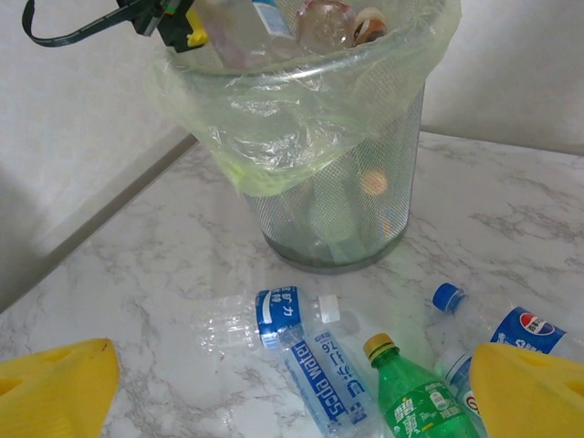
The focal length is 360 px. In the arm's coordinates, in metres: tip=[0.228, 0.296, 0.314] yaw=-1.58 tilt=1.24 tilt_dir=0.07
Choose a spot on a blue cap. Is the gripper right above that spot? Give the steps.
Blue cap: at (447, 298)
Going straight down, the gripper lands: below the picture
Error right in the picture ≈ 0.106 m
Error up in the picture ≈ 0.174 m
Picture right, in the arm's axes = (cos(yaw), sin(yaw)) = (cos(-1.58), sin(-1.58)) = (-0.009, -1.000)
Picture up, in the arm's axes = (-sin(yaw), cos(yaw)) = (1.000, -0.009)
Move = error right × picture right + error up × picture up = 0.106 × (-0.009, -1.000) + 0.174 × (1.000, -0.009) = (0.173, -0.108) m
Target = tip + move = (0.228, 0.296) + (0.173, -0.108) = (0.401, 0.188) m
Distance to move = √(0.173² + (-0.108)²) = 0.204 m
Lined up (within 0.02 m)? 0.204 ≥ 0.02, so no
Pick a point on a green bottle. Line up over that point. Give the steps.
Green bottle: at (418, 406)
Going straight down, the gripper lands: below the picture
Error right in the picture ≈ 0.050 m
Error up in the picture ≈ 0.062 m
Picture right, in the arm's axes = (cos(yaw), sin(yaw)) = (cos(-1.58), sin(-1.58)) = (-0.009, -1.000)
Picture up, in the arm's axes = (-sin(yaw), cos(yaw)) = (1.000, -0.009)
Move = error right × picture right + error up × picture up = 0.050 × (-0.009, -1.000) + 0.062 × (1.000, -0.009) = (0.062, -0.051) m
Target = tip + move = (0.228, 0.296) + (0.062, -0.051) = (0.290, 0.245) m
Distance to move = √(0.062² + (-0.051)²) = 0.080 m
Lined up before the move (within 0.02 m)? 0.080 ≥ 0.02, so no
